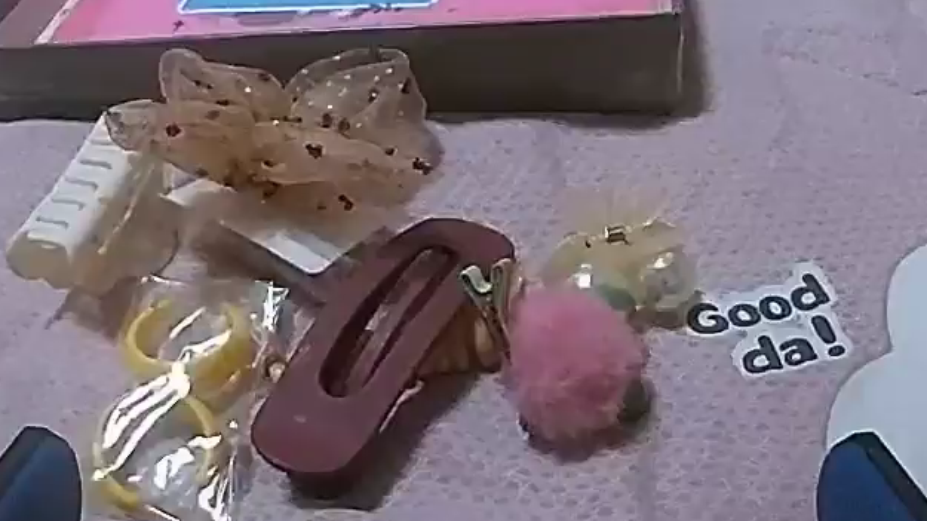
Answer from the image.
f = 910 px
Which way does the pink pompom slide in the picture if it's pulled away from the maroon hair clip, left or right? right
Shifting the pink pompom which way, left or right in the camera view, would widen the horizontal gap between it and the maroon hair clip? right
